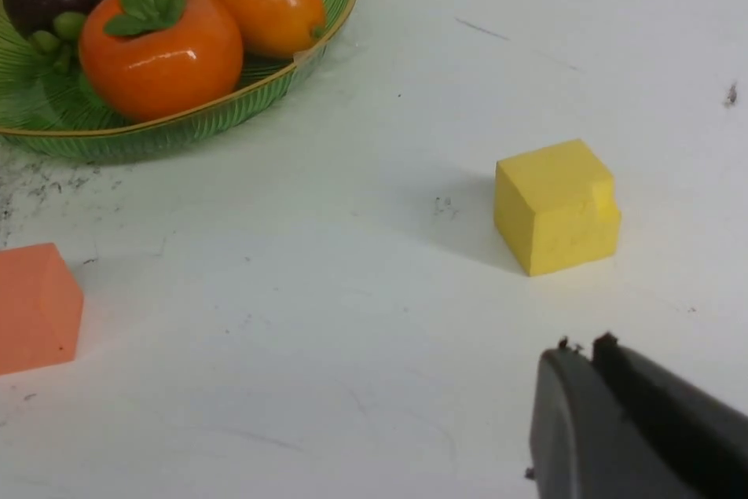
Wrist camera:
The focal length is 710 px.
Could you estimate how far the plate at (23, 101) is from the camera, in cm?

41.4 cm

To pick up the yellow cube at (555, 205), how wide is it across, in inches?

1.9 in

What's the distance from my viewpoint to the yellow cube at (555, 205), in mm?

256 mm

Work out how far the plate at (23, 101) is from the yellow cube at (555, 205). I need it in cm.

30.5 cm

